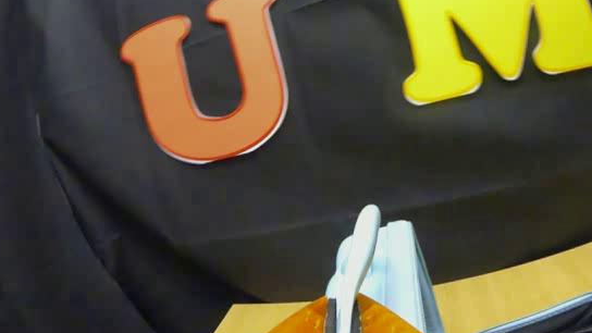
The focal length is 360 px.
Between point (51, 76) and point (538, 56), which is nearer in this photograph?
point (538, 56)

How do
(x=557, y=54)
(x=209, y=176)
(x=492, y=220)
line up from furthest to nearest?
1. (x=209, y=176)
2. (x=492, y=220)
3. (x=557, y=54)

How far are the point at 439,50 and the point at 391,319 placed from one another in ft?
1.39

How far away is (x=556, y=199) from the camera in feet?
1.39

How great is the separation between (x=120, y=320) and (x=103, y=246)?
0.623ft

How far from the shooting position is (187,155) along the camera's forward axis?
582 mm

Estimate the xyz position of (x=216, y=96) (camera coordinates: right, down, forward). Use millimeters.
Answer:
(-131, -126, 541)

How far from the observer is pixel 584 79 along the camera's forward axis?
1.188ft

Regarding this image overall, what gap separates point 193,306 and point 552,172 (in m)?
0.74

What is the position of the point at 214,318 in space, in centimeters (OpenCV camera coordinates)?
(-18.8, 37.7, 68.8)

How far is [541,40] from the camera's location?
0.37 meters

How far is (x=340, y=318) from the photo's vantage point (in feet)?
0.39

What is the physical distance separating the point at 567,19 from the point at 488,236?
0.40 metres

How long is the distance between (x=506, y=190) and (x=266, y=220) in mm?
383

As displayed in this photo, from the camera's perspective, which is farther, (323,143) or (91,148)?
(91,148)

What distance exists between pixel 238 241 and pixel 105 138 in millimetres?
346

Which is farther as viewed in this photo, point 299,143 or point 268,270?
point 268,270

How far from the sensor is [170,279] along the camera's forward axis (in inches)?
26.64

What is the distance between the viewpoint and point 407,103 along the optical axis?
1.497ft

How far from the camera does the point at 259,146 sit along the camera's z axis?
0.54m

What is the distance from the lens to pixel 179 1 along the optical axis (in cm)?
52.5

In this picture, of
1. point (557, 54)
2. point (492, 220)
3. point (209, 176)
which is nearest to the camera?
point (557, 54)

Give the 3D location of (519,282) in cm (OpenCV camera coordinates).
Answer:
(34.9, 22.0, 44.8)
